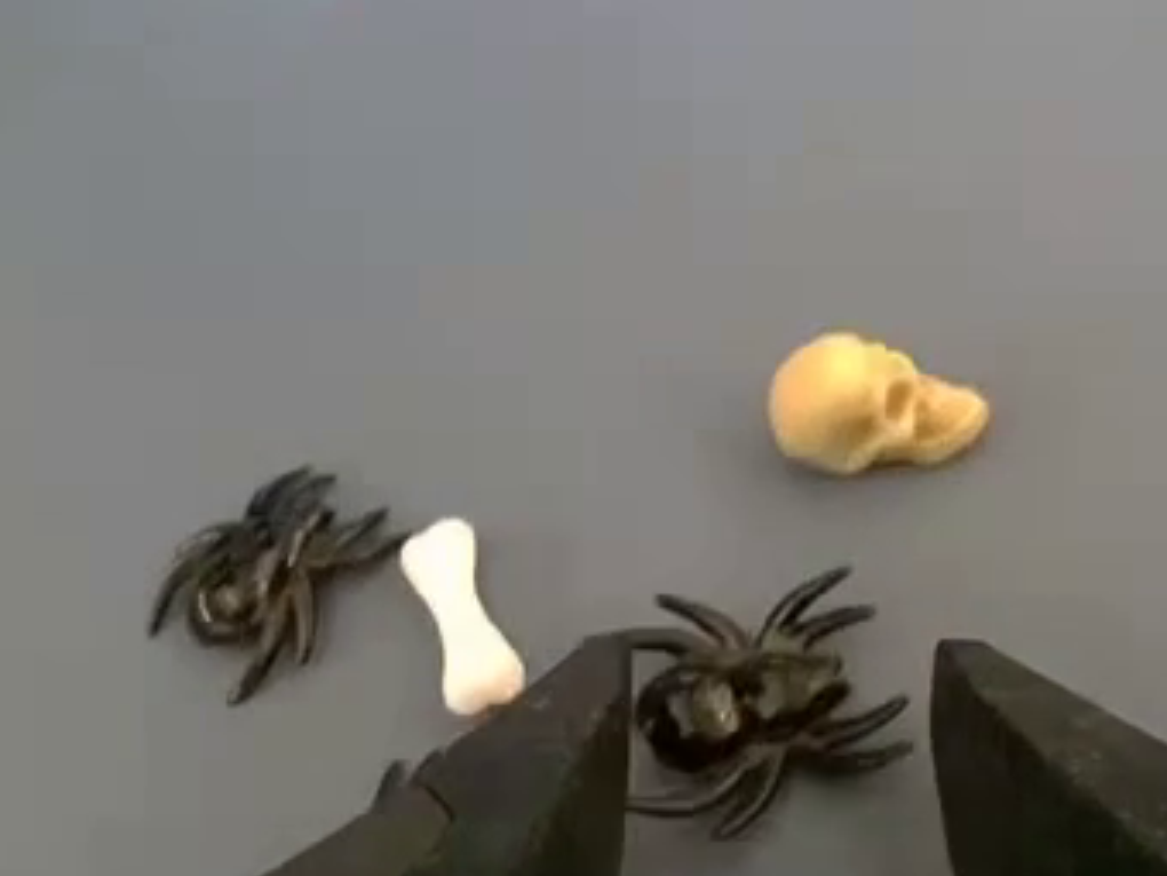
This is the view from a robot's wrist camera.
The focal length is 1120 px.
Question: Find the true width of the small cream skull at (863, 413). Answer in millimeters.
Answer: 14 millimeters

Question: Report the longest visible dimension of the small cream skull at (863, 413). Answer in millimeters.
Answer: 26 millimeters

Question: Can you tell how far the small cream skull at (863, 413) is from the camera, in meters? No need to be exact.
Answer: 0.13 meters

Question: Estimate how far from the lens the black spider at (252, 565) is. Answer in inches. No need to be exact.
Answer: 6 inches

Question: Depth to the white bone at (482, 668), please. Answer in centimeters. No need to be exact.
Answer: 13 centimeters

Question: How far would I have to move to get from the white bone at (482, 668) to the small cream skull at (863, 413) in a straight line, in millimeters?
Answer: 52 millimeters

